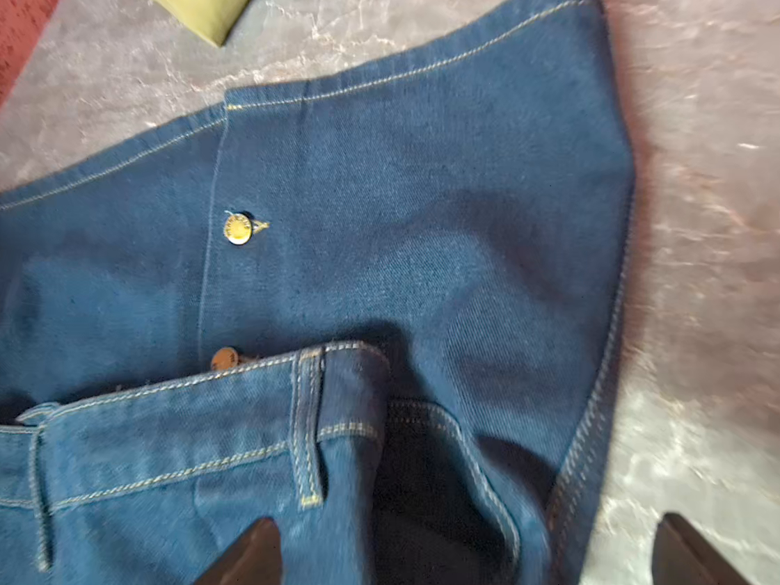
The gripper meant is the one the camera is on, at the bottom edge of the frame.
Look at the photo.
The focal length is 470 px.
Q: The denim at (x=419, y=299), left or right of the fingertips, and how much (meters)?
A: 0.020 meters to the left.
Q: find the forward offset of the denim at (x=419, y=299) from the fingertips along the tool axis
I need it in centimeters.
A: Approx. 12.3 centimeters.
